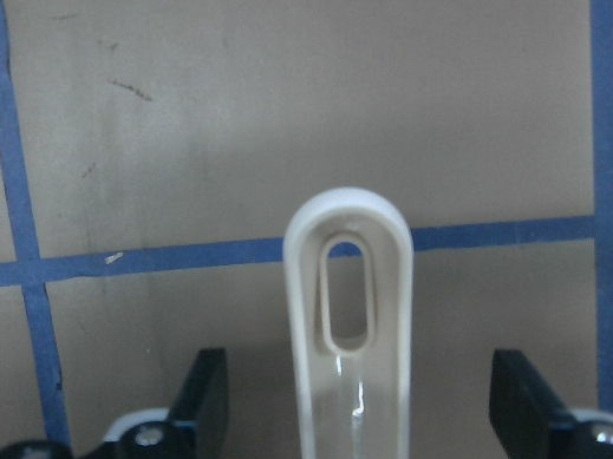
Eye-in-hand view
Operator: Checking: how far is point (82, 341) from my camera right now?
Robot: 8.8 inches
Operator: Looking at this photo, is point (460, 394) or point (206, 427) farther from where the picture was taken?
Robot: point (460, 394)
Operator: In this picture, how far from the camera is point (83, 52)?
Robot: 8.5 inches
Operator: Is point (160, 67) at less than 4.2 inches from the camera? Answer yes or no.
Robot: no
Operator: Depth to point (266, 144), please.
Robot: 8.5 inches
Operator: How far would I have to move to get from point (206, 427) to point (154, 294) in a straight line?
Robot: 4.3 inches
